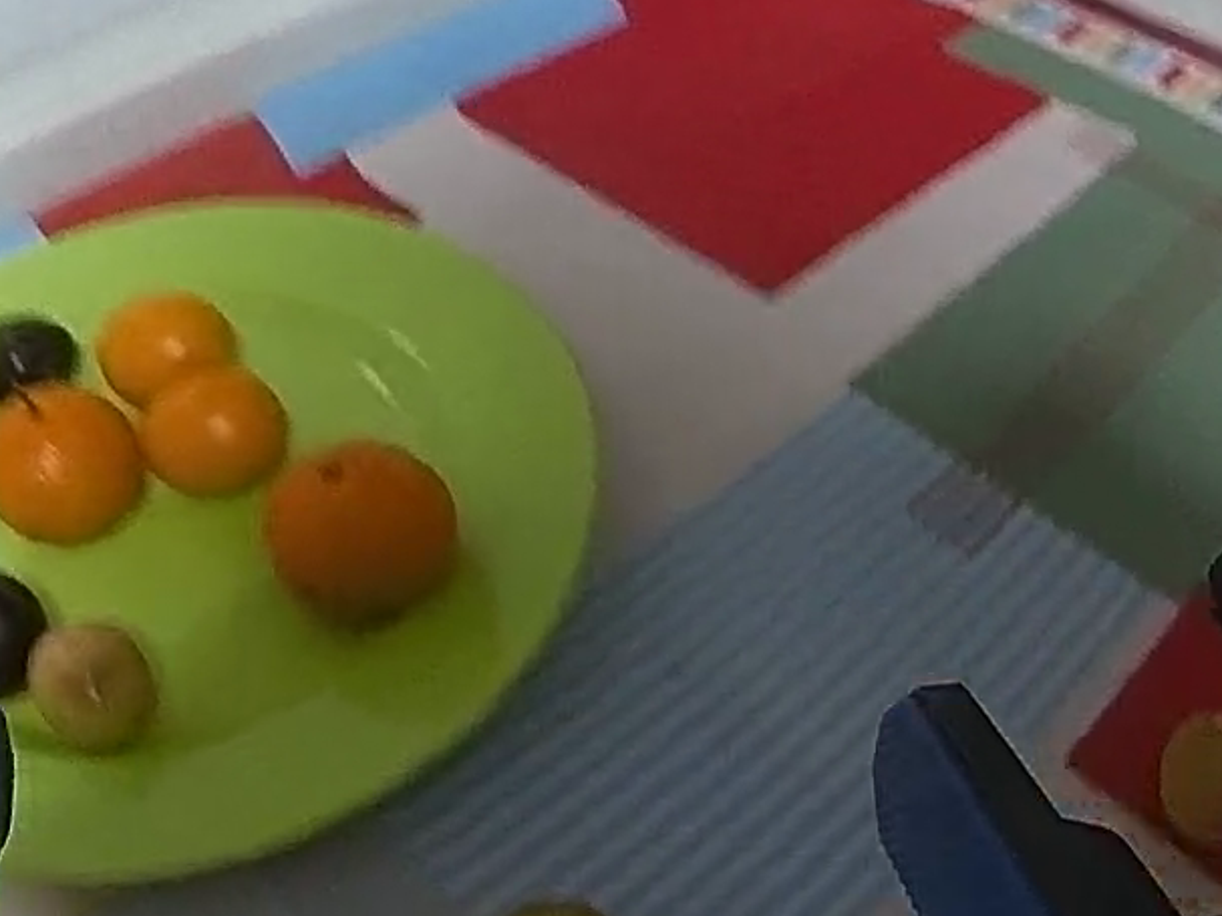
Question: If air were blown at the orange at column 361, row 520 from the photo's middle outward, which way would the orange at column 361, row 520 be pushed, right or left?
Answer: left

Question: If you faced the camera, which of your ears, right or left, would be farther from the round lime-green plate at column 373, row 329?
Answer: left

Question: Would nudging the camera rightward bring the round lime-green plate at column 373, row 329 closer to the middle of the view?
Answer: no

